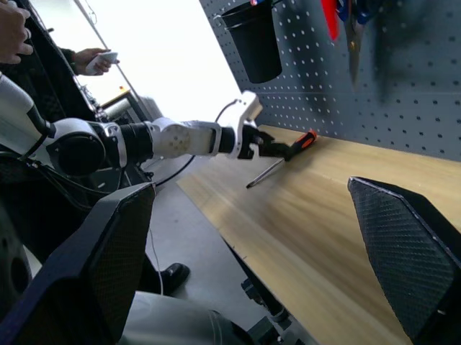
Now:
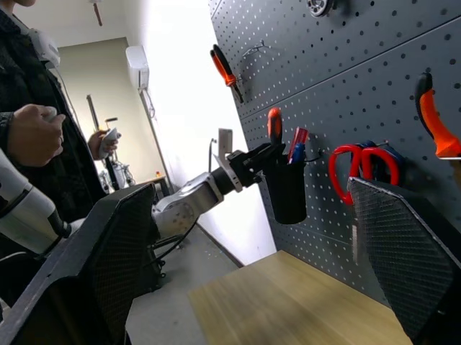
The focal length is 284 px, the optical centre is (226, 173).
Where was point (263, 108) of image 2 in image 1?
out of view
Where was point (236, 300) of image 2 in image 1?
[225, 176]
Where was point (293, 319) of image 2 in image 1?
[281, 176]
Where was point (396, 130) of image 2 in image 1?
out of view
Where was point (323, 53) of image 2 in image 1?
out of view
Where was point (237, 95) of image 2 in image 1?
out of view
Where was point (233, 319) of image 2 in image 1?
[225, 191]
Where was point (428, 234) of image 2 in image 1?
on the gripper
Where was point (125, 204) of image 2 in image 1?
on the gripper
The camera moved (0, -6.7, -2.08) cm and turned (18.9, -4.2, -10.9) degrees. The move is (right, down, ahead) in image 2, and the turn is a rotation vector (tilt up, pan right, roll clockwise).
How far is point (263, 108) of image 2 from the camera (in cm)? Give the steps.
In image 1: out of view, so can't triangulate
Depth ≈ 63.3 cm
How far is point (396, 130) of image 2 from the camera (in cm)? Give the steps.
In image 1: out of view, so can't triangulate
Depth ≈ 34.0 cm
